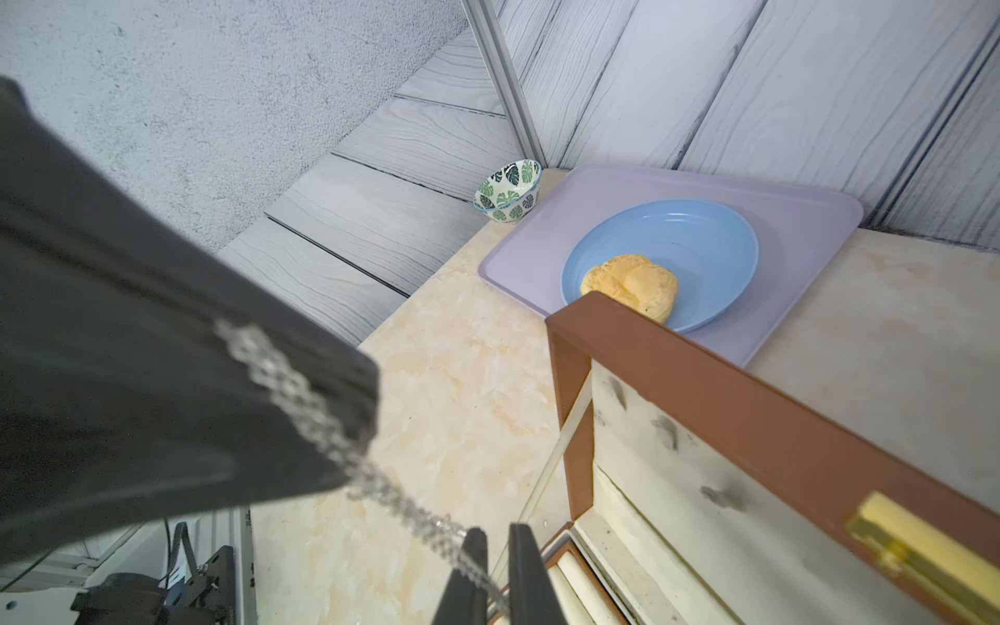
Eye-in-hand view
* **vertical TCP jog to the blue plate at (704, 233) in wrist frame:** 0.008 m up
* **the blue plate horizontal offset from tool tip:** 0.229 m to the right
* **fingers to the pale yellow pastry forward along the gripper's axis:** 0.280 m
